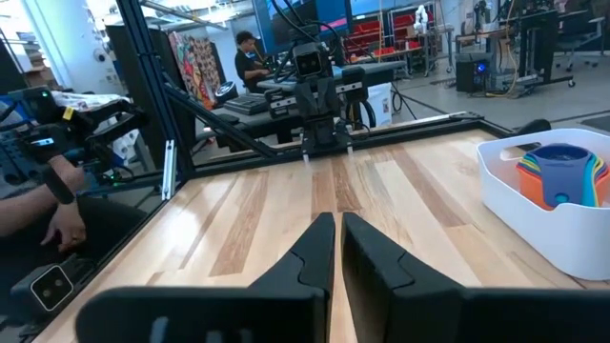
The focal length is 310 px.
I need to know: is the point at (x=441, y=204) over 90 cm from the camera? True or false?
false
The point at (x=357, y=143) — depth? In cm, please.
approximately 76.4 cm
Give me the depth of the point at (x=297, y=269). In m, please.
approximately 0.066 m
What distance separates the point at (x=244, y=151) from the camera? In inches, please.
approximately 34.8 in
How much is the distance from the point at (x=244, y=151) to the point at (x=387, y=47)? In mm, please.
approximately 4239 mm
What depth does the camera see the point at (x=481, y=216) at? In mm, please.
approximately 410 mm
